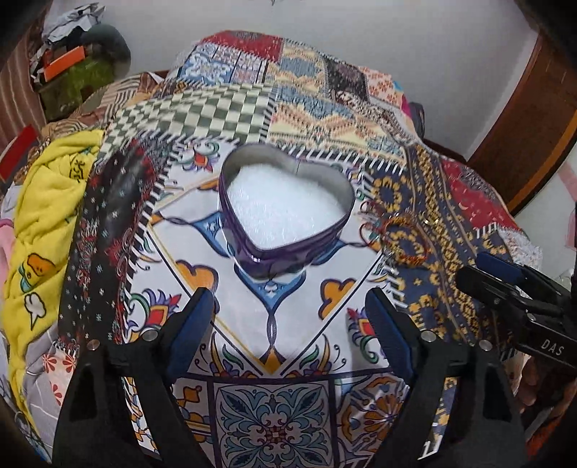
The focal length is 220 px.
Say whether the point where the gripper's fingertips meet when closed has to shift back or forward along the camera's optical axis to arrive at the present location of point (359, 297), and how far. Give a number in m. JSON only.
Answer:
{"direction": "forward", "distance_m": 0.020}

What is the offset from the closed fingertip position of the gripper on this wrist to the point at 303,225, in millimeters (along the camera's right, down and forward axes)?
(9, -39, 13)

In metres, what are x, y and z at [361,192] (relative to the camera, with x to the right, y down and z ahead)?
(0.076, -0.042, 0.223)

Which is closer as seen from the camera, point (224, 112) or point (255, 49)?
point (224, 112)

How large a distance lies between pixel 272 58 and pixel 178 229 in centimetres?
61.7

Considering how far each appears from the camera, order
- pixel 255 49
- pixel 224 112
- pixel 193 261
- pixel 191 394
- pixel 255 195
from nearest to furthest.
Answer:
pixel 191 394
pixel 193 261
pixel 255 195
pixel 224 112
pixel 255 49

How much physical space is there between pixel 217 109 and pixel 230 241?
16.7 centimetres

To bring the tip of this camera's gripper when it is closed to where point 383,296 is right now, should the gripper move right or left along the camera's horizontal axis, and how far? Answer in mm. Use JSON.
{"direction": "right", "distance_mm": 47}

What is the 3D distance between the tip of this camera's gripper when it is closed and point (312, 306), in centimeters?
2.0

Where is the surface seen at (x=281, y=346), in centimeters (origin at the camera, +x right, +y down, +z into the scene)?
(-0.5, 6.5, 11.4)

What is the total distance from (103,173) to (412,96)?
181.1 cm

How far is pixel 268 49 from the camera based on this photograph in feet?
1.64

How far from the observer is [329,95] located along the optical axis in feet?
1.65

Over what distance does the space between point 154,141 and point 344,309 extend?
235 mm

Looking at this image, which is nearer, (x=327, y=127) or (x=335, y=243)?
(x=335, y=243)

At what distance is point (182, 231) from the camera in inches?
5.68

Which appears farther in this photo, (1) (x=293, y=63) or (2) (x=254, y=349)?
(1) (x=293, y=63)

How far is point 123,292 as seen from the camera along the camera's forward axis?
116mm

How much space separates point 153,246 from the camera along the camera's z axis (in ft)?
0.43

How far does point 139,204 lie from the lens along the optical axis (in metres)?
0.16

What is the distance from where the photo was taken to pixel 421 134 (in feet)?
4.13

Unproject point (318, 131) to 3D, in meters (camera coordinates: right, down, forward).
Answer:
(0.033, -0.112, 0.228)

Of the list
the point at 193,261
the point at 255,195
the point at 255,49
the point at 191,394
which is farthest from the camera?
the point at 255,49

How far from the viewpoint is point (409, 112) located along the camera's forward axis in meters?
0.65

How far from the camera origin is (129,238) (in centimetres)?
14.9

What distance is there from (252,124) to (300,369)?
23.8 cm

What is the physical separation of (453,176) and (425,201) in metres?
0.10
